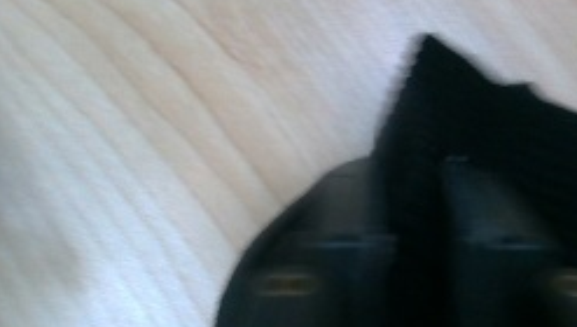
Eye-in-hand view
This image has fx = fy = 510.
Q: Which is farther from the spot the photo was taken from, pixel (262, 52) or the cloth located at (566, 171)?
A: pixel (262, 52)
Q: Which is farther from the spot the photo was taken from, pixel (353, 152) or pixel (529, 106)?
A: pixel (353, 152)
Q: Which is farther from the spot the photo was taken from, pixel (344, 150) or pixel (391, 129)?
A: pixel (344, 150)
Q: Which is farther from the spot the photo was taken from, pixel (33, 103) or pixel (409, 171)?
A: pixel (33, 103)
Q: Give me the direct distance from pixel (353, 152) to the cloth located at (566, 171). (in inches) A rough figure will do.
A: roughly 2in
